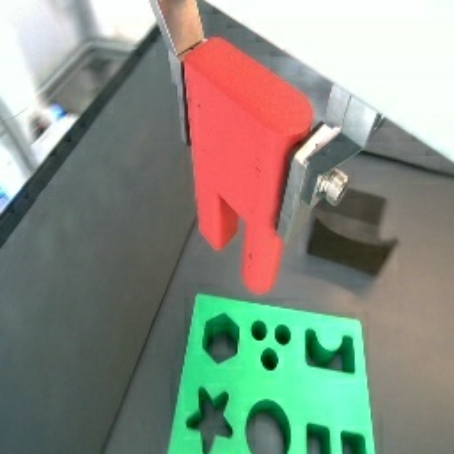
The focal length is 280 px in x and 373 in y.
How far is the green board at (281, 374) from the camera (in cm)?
35.0
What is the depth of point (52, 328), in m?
0.337
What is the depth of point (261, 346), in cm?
36.5
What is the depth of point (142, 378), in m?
0.402
